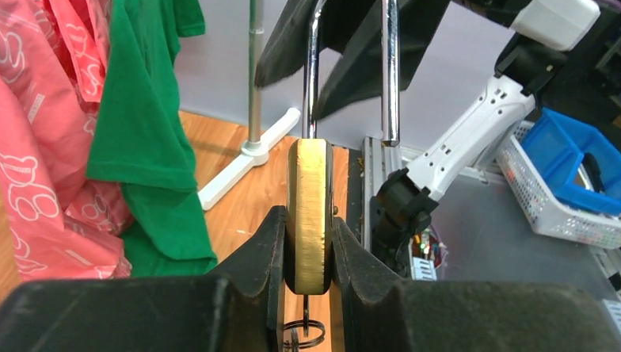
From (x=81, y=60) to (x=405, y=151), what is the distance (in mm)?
699

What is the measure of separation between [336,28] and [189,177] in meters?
0.237

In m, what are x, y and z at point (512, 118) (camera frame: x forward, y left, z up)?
(0.460, -0.276, 0.078)

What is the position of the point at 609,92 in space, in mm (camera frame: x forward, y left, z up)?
(3869, -3459, 966)

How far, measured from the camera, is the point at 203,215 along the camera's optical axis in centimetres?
55.4

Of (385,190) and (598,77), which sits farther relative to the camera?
(598,77)

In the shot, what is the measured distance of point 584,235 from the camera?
2.260 feet

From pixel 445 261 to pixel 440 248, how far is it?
0.086ft

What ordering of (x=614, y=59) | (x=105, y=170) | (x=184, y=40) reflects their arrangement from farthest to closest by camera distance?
(x=614, y=59)
(x=184, y=40)
(x=105, y=170)

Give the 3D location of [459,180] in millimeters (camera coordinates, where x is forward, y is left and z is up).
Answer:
(804, -354, -10)

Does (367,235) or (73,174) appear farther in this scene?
(367,235)

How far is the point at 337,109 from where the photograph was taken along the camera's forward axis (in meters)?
0.148

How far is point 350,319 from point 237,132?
0.725m

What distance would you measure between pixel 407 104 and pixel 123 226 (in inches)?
24.25

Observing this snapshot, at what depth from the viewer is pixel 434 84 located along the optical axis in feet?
2.420

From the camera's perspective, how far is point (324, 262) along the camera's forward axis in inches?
3.95

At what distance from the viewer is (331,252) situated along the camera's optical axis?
0.103m

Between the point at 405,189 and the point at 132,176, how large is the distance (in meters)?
0.369

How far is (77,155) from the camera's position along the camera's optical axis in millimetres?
345

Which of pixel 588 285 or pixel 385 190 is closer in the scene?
pixel 385 190

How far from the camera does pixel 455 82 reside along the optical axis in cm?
72.7

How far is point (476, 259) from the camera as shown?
0.633 meters

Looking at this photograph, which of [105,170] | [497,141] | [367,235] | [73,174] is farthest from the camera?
[497,141]
